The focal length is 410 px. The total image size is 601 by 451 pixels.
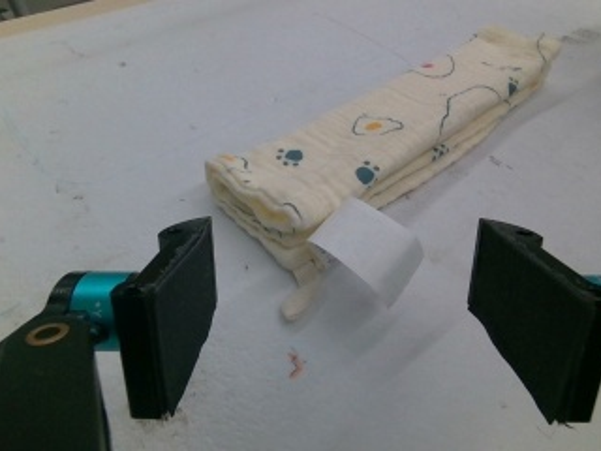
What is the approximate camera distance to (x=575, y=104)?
322 mm

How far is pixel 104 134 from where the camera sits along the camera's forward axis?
264 millimetres

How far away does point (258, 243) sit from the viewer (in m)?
0.213

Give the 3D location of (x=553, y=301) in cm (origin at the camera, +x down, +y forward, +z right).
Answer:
(1.4, 7.5, 4.7)

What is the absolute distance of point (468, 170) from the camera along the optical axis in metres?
0.260

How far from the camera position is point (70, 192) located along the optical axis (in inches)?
9.05

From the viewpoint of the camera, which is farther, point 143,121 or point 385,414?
point 143,121

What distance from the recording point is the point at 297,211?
7.33 inches

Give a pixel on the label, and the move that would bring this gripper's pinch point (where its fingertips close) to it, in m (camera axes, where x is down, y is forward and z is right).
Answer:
[372,250], offset (0.003, 0.056, 0.019)

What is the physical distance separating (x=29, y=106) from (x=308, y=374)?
10.32 inches

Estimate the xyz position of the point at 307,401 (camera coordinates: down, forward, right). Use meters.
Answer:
(0.071, 0.163, 0.003)

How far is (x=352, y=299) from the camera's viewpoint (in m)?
0.195

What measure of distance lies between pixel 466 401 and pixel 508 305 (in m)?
0.100

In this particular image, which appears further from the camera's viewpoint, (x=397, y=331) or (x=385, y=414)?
(x=397, y=331)

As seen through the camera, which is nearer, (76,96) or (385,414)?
(385,414)

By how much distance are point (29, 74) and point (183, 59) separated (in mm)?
113

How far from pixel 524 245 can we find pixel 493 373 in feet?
0.371

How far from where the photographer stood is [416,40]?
37.9cm
